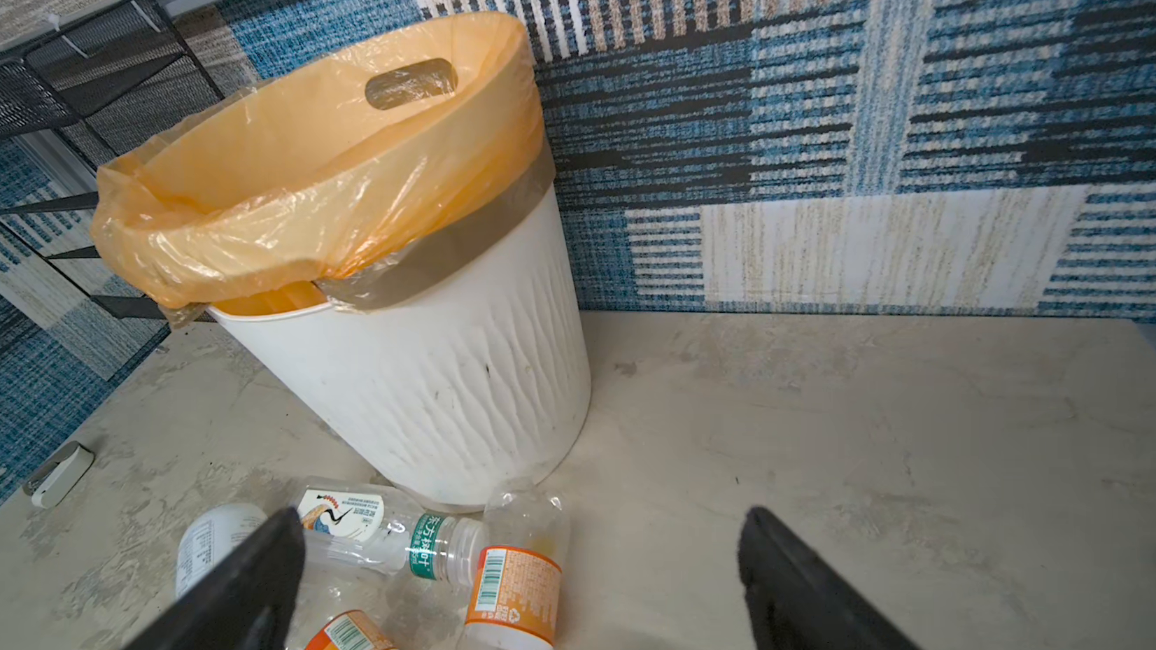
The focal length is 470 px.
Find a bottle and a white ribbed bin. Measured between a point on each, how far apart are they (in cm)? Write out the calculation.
Bottle: pixel (505, 646), depth: about 28.2 cm
White ribbed bin: pixel (449, 383), depth: about 29.2 cm
Gap in the image plane: about 14.9 cm
Depth gap = 29.2 - 28.2 = 1.0 cm
Distance = sqrt(gap in the image plane^2 + depth gap^2) = sqrt(14.9^2 + 1.0^2) = 14.9 cm
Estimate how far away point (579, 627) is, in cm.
31.6
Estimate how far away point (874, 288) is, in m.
0.423
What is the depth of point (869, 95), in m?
0.336
